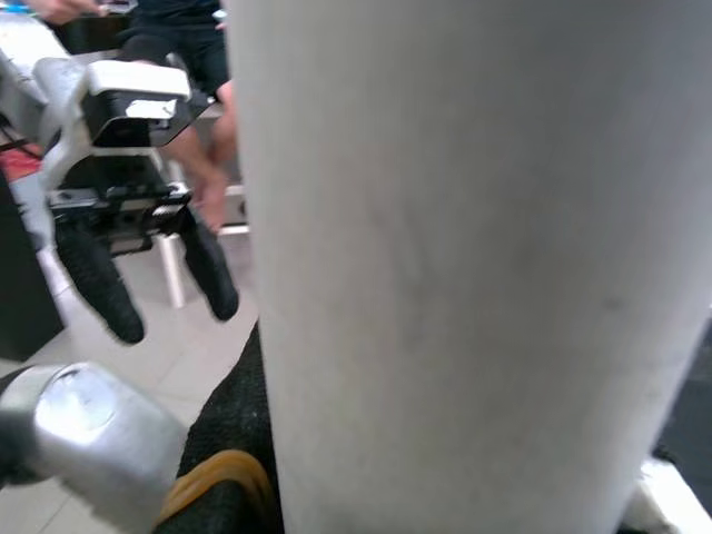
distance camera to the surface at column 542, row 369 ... 5 centimetres
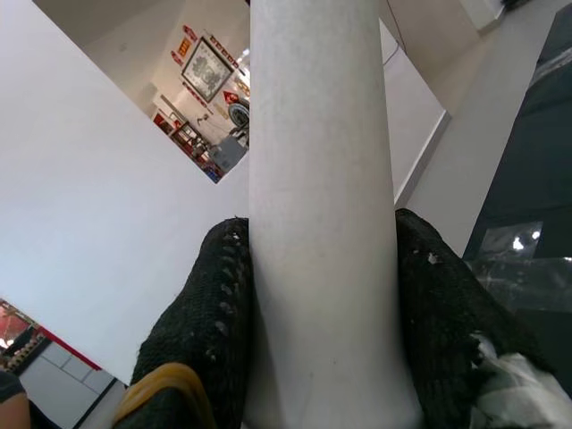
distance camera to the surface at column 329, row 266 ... 7 centimetres
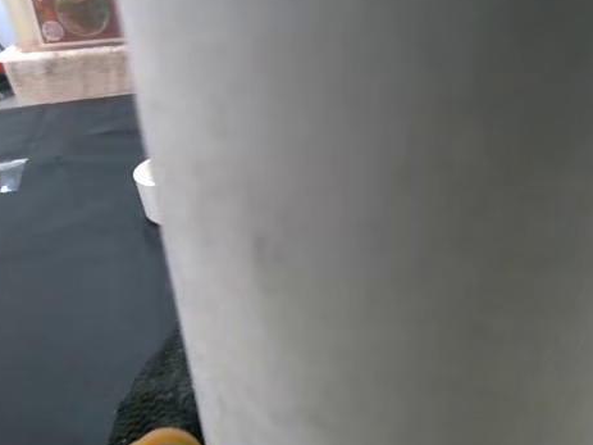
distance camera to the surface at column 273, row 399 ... 6 centimetres
